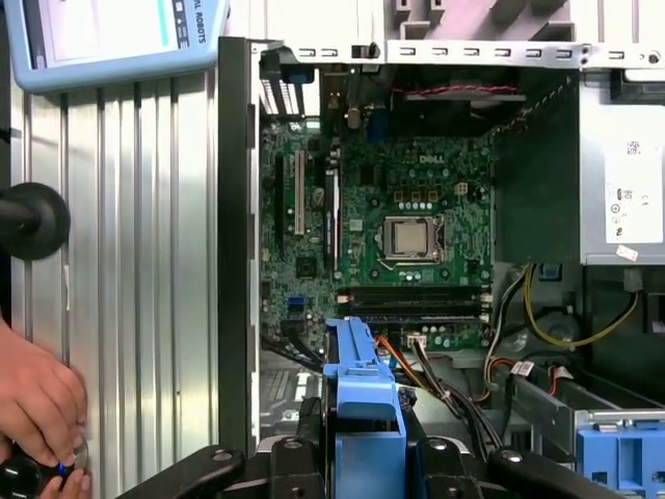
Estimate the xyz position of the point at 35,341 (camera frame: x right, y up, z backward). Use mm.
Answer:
(-323, -95, -441)

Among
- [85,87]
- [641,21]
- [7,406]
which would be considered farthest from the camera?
[641,21]

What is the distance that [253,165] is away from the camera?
0.919 feet

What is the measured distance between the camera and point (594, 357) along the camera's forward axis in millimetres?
426

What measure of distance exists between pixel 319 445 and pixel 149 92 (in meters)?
0.447

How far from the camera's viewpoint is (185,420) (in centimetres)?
44.7

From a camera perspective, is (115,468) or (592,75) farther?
(115,468)

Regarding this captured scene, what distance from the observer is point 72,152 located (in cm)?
44.5

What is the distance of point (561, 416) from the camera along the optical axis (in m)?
0.307

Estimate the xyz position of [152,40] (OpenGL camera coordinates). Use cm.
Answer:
(-18.4, 21.8, -41.4)

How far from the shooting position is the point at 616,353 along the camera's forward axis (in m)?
0.394

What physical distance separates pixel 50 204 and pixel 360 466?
0.459 m

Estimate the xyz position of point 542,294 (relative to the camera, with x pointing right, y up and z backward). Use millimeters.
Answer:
(231, -44, -448)

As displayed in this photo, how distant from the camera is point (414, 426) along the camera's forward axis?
0.131m

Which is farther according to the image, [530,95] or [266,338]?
[266,338]

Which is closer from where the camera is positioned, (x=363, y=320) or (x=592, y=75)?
(x=592, y=75)

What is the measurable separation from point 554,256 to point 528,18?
0.950 ft

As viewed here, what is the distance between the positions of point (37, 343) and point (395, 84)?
0.451m

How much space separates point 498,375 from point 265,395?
0.229 meters

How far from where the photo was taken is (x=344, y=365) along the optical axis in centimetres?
16.0

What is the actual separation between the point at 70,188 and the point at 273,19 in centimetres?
29.0

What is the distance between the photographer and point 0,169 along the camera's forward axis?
0.451 meters

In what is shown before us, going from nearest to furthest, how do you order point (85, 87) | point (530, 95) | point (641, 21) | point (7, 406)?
point (530, 95)
point (7, 406)
point (85, 87)
point (641, 21)
